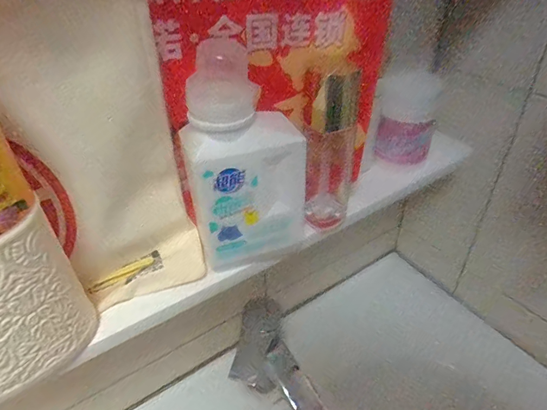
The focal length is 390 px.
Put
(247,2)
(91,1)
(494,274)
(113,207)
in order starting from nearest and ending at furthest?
(91,1) < (247,2) < (113,207) < (494,274)

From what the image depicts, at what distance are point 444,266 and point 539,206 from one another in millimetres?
226

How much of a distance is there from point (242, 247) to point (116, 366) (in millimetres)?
376

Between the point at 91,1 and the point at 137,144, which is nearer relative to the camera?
the point at 91,1

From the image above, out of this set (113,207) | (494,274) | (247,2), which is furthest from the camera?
(494,274)

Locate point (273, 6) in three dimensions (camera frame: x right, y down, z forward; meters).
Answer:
(0.000, -0.146, 0.287)

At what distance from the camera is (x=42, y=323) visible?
0.24 metres

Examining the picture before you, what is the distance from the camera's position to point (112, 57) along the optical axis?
252 millimetres

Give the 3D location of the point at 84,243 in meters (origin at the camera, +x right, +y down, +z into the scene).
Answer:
(-0.146, 0.030, 0.301)

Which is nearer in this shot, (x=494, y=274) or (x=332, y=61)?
(x=332, y=61)

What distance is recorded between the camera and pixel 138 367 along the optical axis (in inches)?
22.78

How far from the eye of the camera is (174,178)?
32.5 centimetres

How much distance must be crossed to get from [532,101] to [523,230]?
0.827ft

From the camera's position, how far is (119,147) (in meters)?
0.29

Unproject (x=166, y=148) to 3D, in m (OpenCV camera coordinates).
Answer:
(-0.084, -0.044, 0.305)

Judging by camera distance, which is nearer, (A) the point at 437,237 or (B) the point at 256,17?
(B) the point at 256,17

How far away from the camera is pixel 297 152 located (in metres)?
0.29

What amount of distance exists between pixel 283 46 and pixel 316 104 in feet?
0.17

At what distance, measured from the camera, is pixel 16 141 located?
0.816ft

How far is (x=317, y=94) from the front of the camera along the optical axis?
31.2 cm

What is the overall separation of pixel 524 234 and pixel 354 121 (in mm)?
330

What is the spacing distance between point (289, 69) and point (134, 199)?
0.17 meters

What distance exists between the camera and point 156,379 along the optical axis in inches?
22.64
